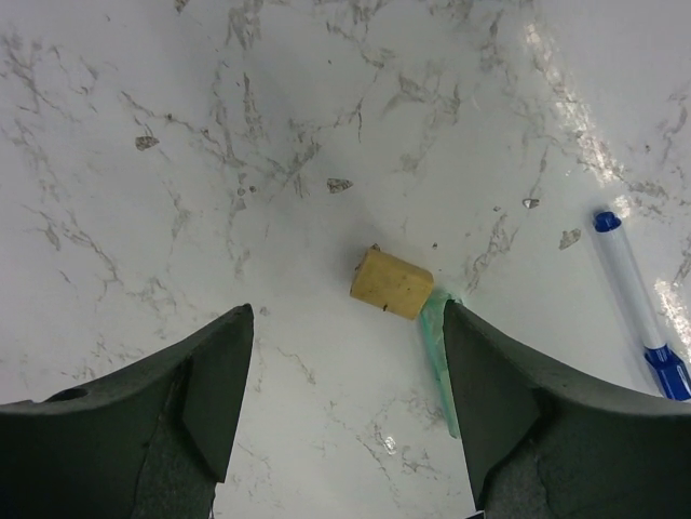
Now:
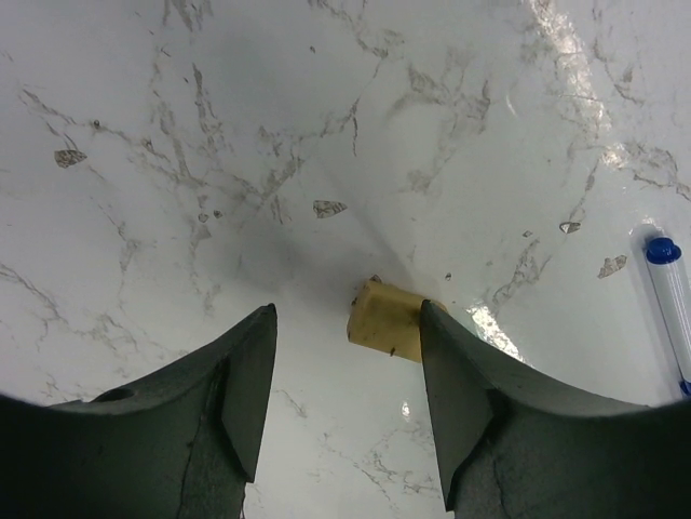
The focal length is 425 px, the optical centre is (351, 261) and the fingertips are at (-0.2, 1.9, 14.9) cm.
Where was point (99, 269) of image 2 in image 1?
[155, 236]
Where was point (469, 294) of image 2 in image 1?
[452, 263]
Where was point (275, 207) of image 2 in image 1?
[297, 183]
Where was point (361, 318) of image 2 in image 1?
[360, 278]
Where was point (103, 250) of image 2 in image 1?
[160, 219]
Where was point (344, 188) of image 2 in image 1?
[351, 168]
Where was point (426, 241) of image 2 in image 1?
[416, 214]
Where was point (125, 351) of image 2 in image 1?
[166, 313]
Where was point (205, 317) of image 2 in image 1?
[235, 280]
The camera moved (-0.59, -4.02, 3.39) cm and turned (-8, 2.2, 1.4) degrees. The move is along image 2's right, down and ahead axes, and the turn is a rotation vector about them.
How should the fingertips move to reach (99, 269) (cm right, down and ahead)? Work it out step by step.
Match in image 1: (155, 236)
Lens distortion: small
Without the rotation = (155, 236) rotated by (8, -2.2, -1.4) degrees = (130, 180)
Shift in y = 180 − 269 = -89 px
Pixels from centre = 180 − 261 = -81 px
Depth = (focal length × move down − pixels from centre × move ahead) / shift = (425 × (-4.02) − (-81) × 3.39) / (-89) = (-1708.5 − (-274.59)) / (-89) = -1433.91 / (-89) = 16.1 cm
Right of the camera = (x − centre x) × depth / focal length = (99 − 351) × 16.1 / 425 = -9.5 cm
Down from the camera = (y − centre y) × depth / focal length = (269 − 261) × 16.1 / 425 = 0.3 cm
Offset = (right, down, depth) − fingertips = (-9.5, 0.3, 16.1) − (-0.2, 1.9, 14.9) = (-9.3, -1.6, 1.2) cm
Between the fingers? no
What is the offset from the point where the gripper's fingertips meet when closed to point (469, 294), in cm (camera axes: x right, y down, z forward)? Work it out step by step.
Match in image 1: (452, 263)
Lens distortion: small
Without the rotation = (452, 263) rotated by (8, -2.2, -1.4) degrees = (435, 201)
Shift in y = 201 − 294 = -93 px
Pixels from centre = 201 − 261 = -60 px
Depth = (focal length × move down − pixels from centre × move ahead) / shift = (425 × (-4.02) − (-60) × 3.39) / (-93) = (-1708.5 − (-203.4)) / (-93) = -1505.1 / (-93) = 16.2 cm
Right of the camera = (x − centre x) × depth / focal length = (469 − 351) × 16.2 / 425 = 4.5 cm
Down from the camera = (y − centre y) × depth / focal length = (294 − 261) × 16.2 / 425 = 1.3 cm
Offset = (right, down, depth) − fingertips = (4.5, 1.3, 16.2) − (-0.2, 1.9, 14.9) = (4.7, -0.6, 1.3) cm
Between the fingers? maybe
